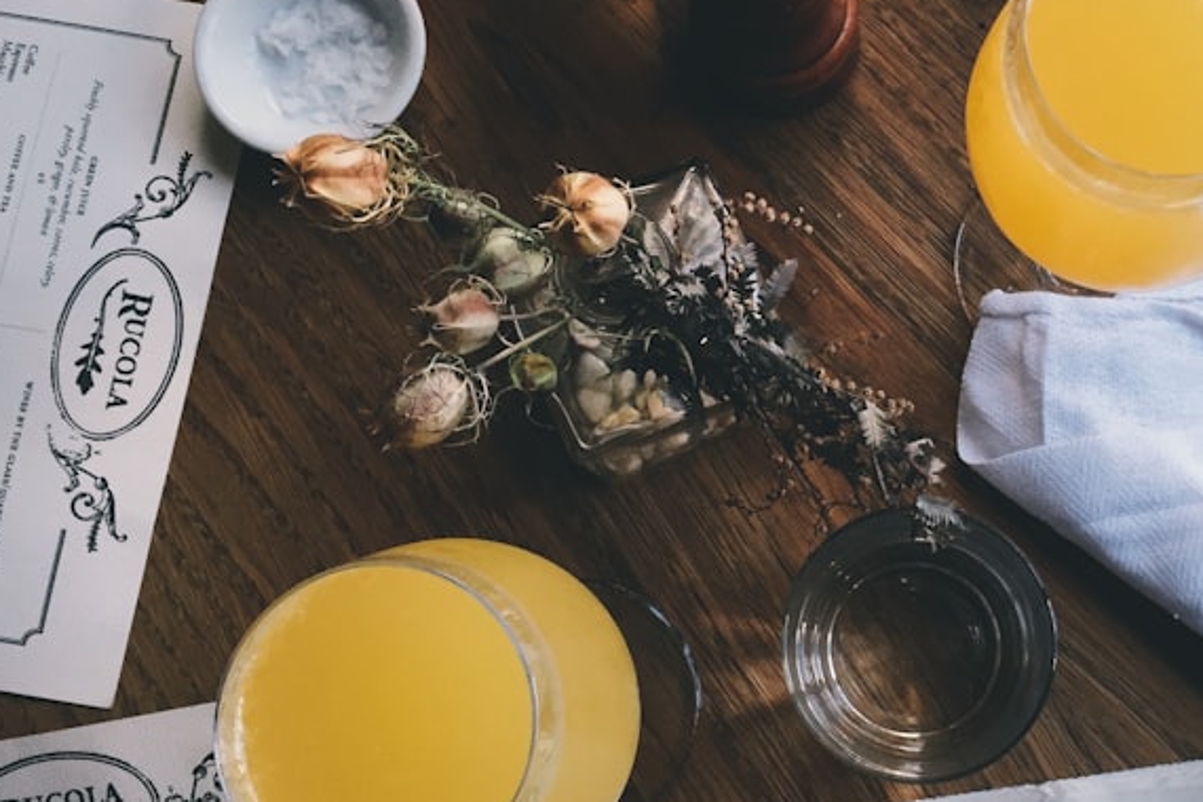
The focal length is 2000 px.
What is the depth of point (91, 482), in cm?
63.3
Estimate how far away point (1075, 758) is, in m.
0.615
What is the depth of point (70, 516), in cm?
63.1
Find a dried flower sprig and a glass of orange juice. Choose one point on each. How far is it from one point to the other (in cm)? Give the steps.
Dried flower sprig: pixel (602, 313), depth ~ 54.2 cm
Glass of orange juice: pixel (429, 720), depth ~ 55.3 cm
Gap in the image plane ~ 12.3 cm
Depth gap = 55.3 - 54.2 = 1.1 cm
Total distance = sqrt(gap in the image plane**2 + depth gap**2) = sqrt(12.3**2 + 1.1**2) = 12.3 cm
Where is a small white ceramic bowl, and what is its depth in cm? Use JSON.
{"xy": [309, 43], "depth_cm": 64.0}
